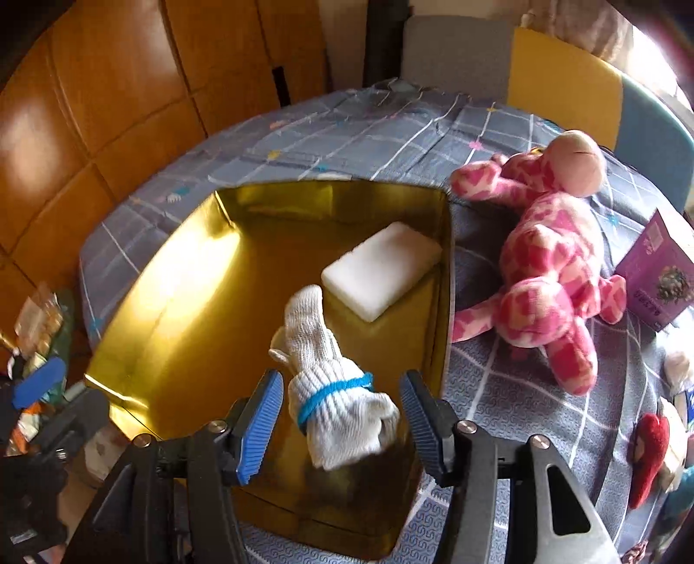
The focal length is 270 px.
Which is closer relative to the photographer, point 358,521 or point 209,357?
point 358,521

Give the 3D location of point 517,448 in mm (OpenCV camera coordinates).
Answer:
(59, 49, 65)

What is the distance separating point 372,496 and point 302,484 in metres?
0.05

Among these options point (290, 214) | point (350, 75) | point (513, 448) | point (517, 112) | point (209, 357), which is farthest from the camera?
point (350, 75)

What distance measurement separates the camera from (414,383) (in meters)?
0.10

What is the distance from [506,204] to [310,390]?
9.15 inches

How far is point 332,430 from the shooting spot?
118mm

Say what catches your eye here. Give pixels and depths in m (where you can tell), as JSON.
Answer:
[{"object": "purple carton", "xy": [659, 278]}, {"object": "red heart plush", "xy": [649, 456]}, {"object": "gold tin box", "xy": [182, 269], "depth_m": 0.263}, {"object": "pink giraffe plush", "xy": [555, 260], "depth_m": 0.127}, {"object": "white foam block", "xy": [382, 269], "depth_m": 0.205}]

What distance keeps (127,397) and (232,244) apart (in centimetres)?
20.6

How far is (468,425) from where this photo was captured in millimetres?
73

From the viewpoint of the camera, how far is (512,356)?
17.3cm

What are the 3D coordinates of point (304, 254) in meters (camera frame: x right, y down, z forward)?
(-0.035, -0.047, 0.254)

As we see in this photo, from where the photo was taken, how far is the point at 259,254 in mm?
267

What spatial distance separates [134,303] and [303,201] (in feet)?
0.68

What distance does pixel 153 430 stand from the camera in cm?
17.0

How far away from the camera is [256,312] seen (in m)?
0.22

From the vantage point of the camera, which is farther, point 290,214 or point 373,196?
point 290,214

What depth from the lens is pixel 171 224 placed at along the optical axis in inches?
13.72
